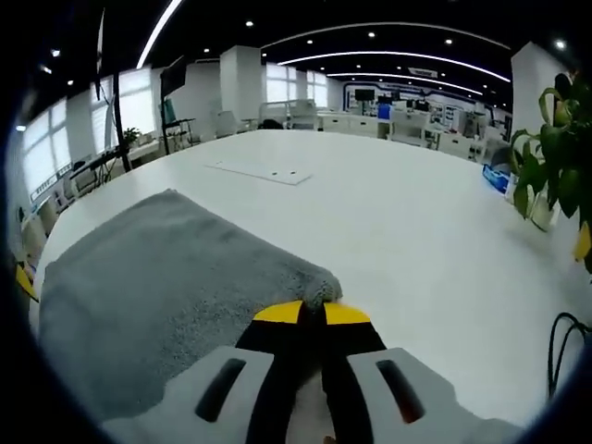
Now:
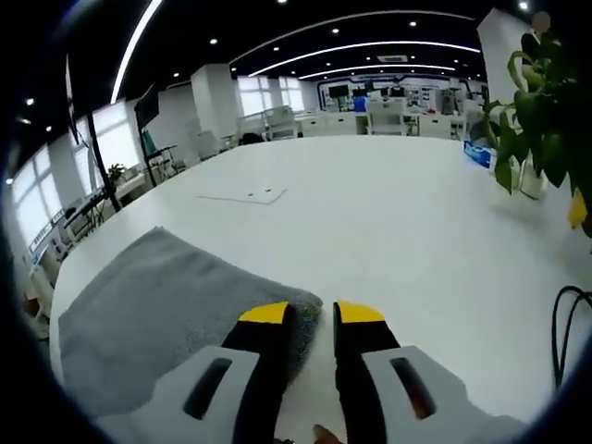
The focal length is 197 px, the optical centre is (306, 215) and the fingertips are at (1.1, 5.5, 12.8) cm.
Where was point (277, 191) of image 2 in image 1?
[302, 175]
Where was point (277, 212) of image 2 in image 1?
[302, 194]
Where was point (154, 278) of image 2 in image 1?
[162, 240]
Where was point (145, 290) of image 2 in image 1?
[150, 250]
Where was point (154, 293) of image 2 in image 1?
[160, 255]
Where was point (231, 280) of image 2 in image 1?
[251, 251]
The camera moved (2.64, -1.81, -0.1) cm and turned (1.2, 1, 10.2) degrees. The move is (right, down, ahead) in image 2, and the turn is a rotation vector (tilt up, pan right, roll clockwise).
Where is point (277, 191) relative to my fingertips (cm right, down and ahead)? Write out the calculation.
Same point in image 1: (302, 175)
Lens distortion: small
With the camera's turn undone = (302, 175) rotated by (-1.2, -1, -10.2) degrees = (292, 181)
Shift in x = 292 − 277 = 15 px
Pixels from centre = 292 − 306 = -14 px
Depth = (focal length × move right − pixels from centre × move ahead) ÷ shift = (197 × 2.64 − (-14) × (-0.1)) ÷ 15 = (520.08 − 1.4) ÷ 15 = 518.68 ÷ 15 = 34.6 cm
Right of the camera = (x − centre x) × depth ÷ focal length = (277 − 306) × 34.6 ÷ 197 = -5.1 cm
Down from the camera = (y − centre y) × depth ÷ focal length = (191 − 215) × 34.6 ÷ 197 = -4.2 cm
From the fingertips = (right, down, depth) − fingertips = (-5.1, -4.2, 34.6) − (1.1, 5.5, 12.8) = (-6.2, -9.7, 21.8) cm
Would closing now pinch that exact spot? no
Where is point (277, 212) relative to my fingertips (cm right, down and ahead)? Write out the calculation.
Same point in image 1: (302, 194)
Lens distortion: small
With the camera's turn undone = (302, 194) rotated by (-1.2, -1, -10.2) degrees = (295, 199)
Shift in x = 295 − 277 = 18 px
Pixels from centre = 295 − 306 = -11 px
Depth = (focal length × move right − pixels from centre × move ahead) ÷ shift = (197 × 2.64 − (-11) × (-0.1)) ÷ 18 = (520.08 − 1.1) ÷ 18 = 518.98 ÷ 18 = 28.8 cm
Right of the camera = (x − centre x) × depth ÷ focal length = (277 − 306) × 28.8 ÷ 197 = -4.2 cm
Down from the camera = (y − centre y) × depth ÷ focal length = (212 − 215) × 28.8 ÷ 197 = -0.4 cm
From the fingertips = (right, down, depth) − fingertips = (-4.2, -0.4, 28.8) − (1.1, 5.5, 12.8) = (-5.3, -5.9, 16.0) cm
Would closing now pinch that exact spot? no
